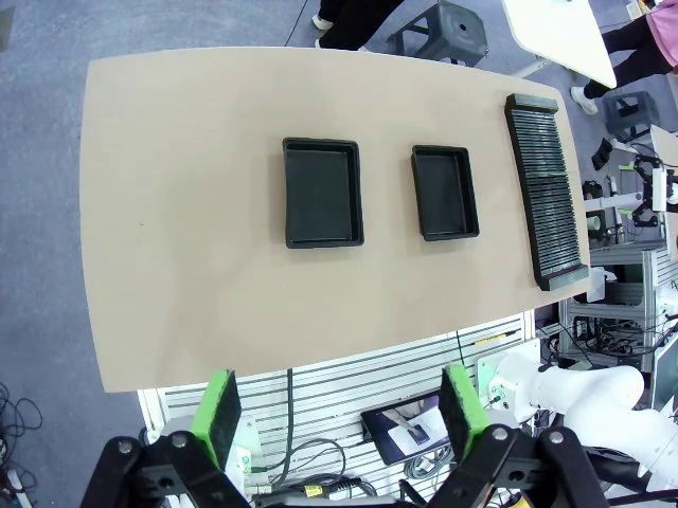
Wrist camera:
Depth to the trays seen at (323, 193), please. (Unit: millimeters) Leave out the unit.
672
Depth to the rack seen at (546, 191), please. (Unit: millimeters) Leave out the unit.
843
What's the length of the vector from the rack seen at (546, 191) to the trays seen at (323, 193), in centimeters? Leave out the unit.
57.1
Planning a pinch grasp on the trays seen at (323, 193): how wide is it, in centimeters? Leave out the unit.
13.0
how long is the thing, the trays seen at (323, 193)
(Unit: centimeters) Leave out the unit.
19.0
